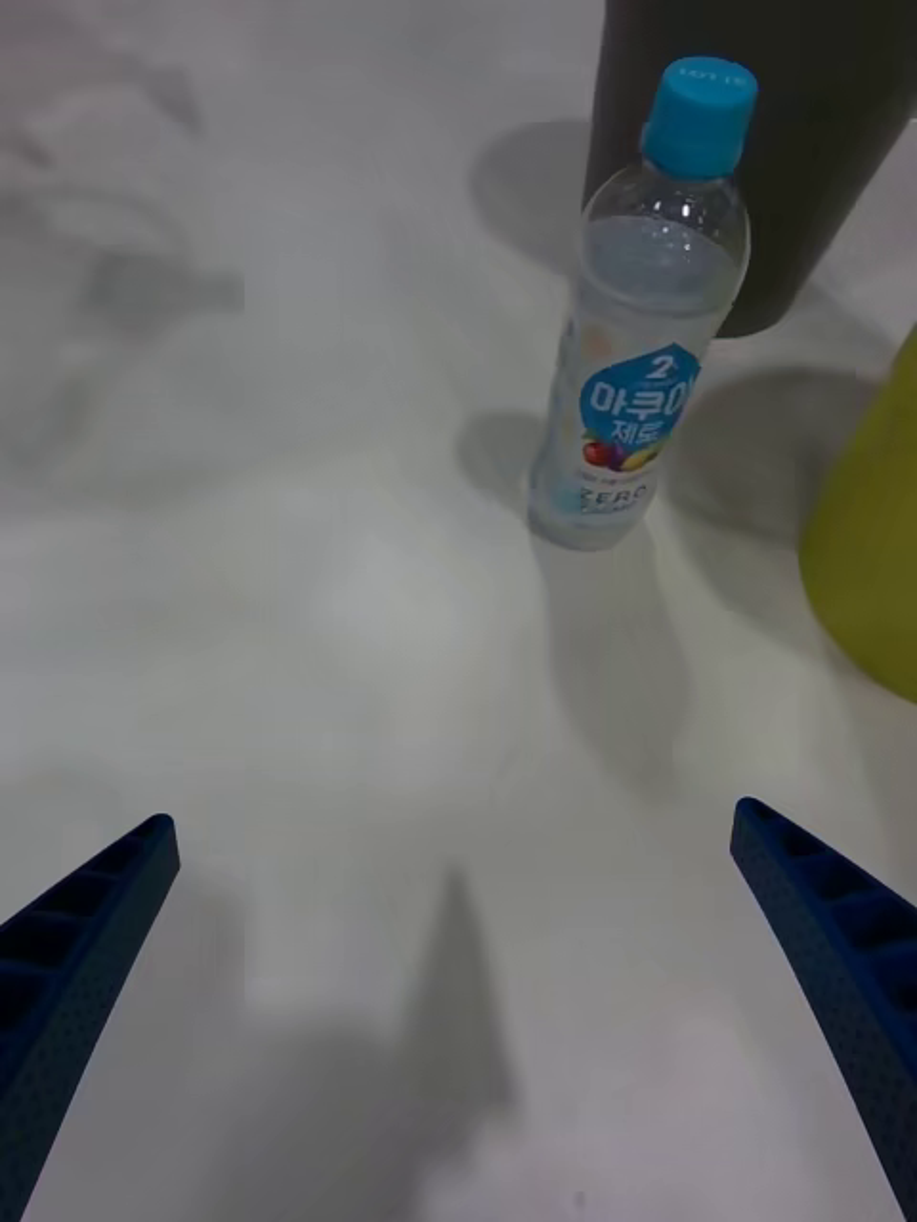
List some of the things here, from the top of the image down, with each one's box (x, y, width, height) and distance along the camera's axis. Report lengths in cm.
clear plastic bottle: [529, 57, 228, 491], 25.5 cm
yellow-green container: [800, 327, 117, 374], 34.6 cm

